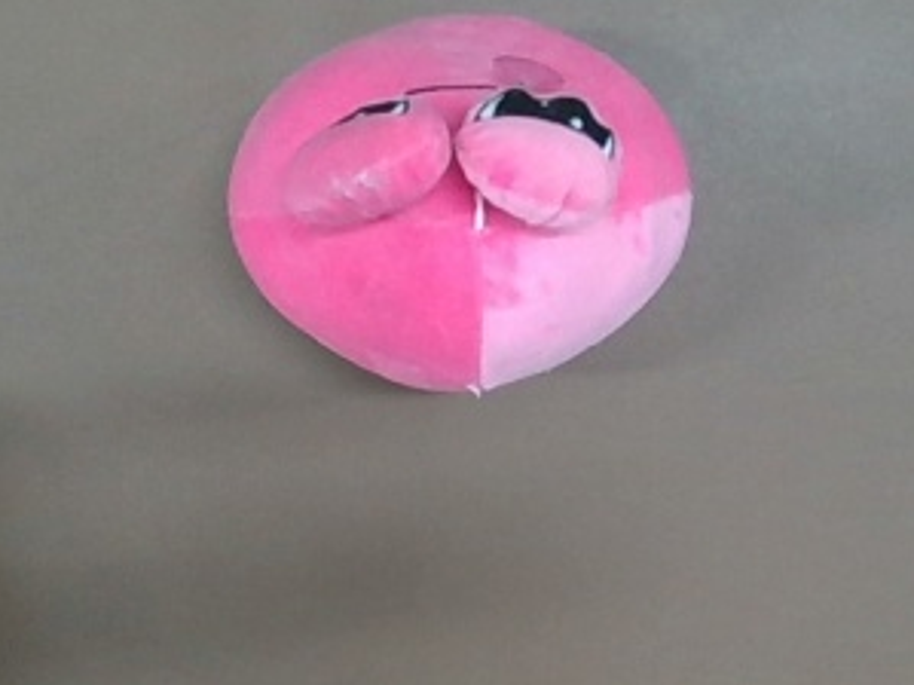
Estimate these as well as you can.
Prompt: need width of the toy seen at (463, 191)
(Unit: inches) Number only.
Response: 6.9

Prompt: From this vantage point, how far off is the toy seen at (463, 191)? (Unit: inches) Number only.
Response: 16.3

